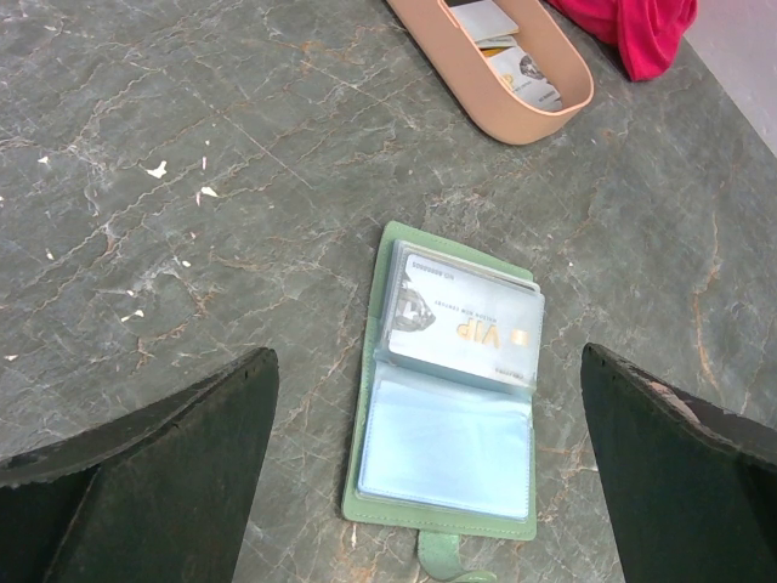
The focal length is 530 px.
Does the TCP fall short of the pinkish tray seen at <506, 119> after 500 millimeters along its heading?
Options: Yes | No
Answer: No
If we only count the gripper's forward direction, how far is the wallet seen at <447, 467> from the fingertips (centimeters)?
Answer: 1.8 centimeters
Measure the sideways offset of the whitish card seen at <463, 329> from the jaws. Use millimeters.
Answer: 18 millimeters to the right
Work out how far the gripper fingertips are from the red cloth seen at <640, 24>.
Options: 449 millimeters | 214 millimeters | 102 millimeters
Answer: 449 millimeters
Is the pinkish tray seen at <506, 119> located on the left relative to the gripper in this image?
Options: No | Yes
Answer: No
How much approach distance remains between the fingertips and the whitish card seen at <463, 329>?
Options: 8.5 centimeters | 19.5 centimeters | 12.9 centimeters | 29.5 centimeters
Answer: 8.5 centimeters
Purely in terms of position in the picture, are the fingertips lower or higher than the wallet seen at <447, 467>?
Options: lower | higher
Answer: higher
